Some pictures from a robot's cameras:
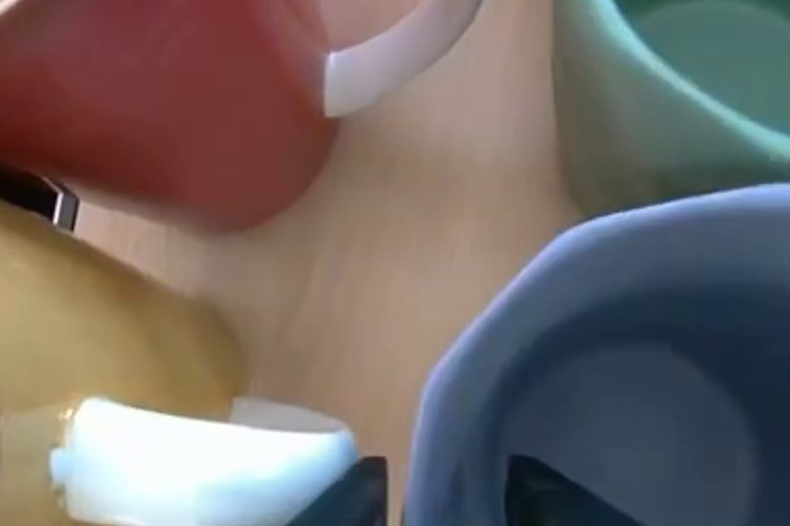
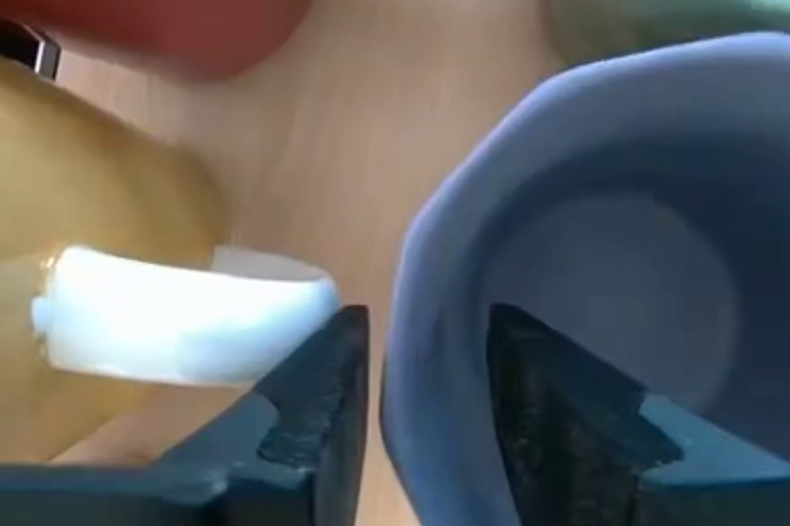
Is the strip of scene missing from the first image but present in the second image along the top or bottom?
bottom
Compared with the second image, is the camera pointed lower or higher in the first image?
higher
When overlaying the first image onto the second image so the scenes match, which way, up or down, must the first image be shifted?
up
